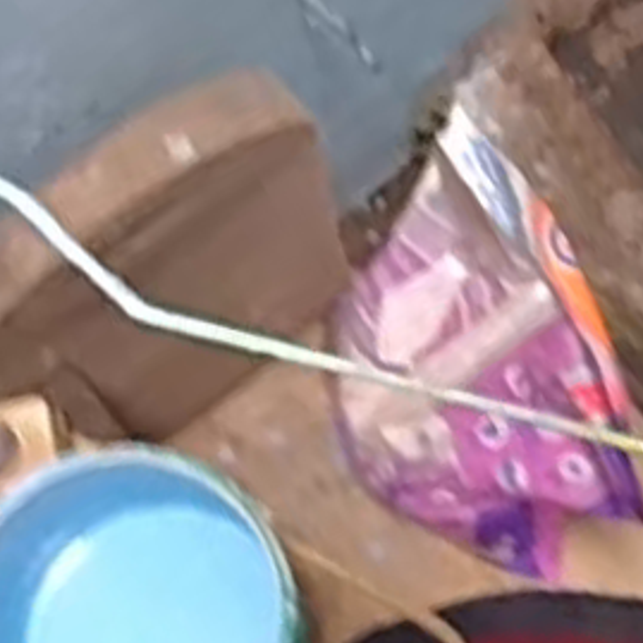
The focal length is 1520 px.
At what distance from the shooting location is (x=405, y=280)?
119.4cm

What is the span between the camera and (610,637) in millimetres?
1333

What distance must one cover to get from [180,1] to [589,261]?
1.531 feet

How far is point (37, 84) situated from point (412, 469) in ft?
1.706

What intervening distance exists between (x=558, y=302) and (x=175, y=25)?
1.132ft

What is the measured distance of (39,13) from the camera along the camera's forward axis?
0.803m

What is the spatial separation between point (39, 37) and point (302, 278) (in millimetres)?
532

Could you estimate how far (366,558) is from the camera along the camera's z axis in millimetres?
1378

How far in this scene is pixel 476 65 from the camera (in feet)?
4.217

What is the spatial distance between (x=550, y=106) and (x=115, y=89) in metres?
0.488

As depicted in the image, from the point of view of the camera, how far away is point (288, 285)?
132.6 centimetres

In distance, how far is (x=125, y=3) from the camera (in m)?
0.856

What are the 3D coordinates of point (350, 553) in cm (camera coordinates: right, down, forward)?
(2.6, 21.1, 137.9)

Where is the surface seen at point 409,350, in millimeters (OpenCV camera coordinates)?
(72, 23, 1224)

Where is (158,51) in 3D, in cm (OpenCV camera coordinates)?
(-9.6, -16.1, 92.8)

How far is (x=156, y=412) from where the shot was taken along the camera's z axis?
1.360 metres

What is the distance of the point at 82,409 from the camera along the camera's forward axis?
104.2cm
